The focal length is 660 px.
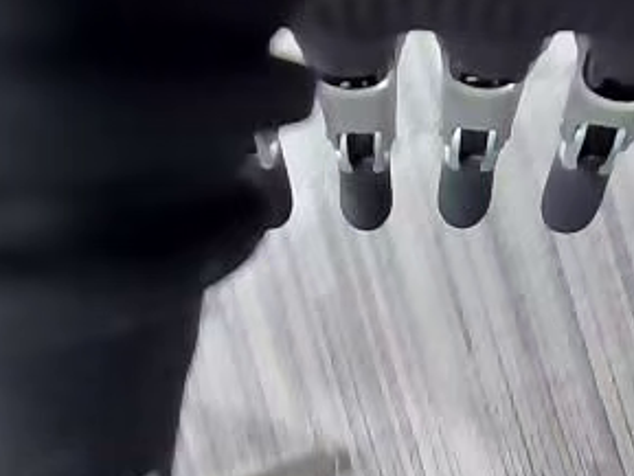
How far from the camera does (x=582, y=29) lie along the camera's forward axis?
94 millimetres

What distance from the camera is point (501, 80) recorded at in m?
0.12

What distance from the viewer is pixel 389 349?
59.0 centimetres

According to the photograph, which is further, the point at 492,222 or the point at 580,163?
the point at 492,222

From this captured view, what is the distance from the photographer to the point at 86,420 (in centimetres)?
6.7

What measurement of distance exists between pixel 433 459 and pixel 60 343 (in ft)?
1.81

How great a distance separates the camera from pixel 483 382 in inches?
21.90

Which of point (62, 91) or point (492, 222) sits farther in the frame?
point (492, 222)

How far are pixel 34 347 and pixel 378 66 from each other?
78 mm

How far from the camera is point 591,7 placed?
86mm

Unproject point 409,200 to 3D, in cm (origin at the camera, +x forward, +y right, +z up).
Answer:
(59.8, 8.2, 3.2)

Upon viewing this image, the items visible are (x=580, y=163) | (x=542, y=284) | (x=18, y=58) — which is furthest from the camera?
(x=542, y=284)

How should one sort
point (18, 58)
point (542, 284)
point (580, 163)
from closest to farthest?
point (18, 58) → point (580, 163) → point (542, 284)

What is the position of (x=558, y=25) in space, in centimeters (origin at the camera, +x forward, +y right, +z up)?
(9.1, 3.2, 2.7)

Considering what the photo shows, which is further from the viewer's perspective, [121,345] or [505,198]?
[505,198]

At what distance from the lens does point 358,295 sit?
1.988 ft

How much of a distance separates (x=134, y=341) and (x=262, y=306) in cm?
58.0

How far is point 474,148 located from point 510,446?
443mm

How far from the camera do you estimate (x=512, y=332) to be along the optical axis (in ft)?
1.82

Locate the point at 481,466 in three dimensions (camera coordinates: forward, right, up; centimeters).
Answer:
(54.8, 14.4, -19.8)

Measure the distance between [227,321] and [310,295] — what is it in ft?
0.30

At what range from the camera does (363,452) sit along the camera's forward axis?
58.8 cm

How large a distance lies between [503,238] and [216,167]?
536 millimetres
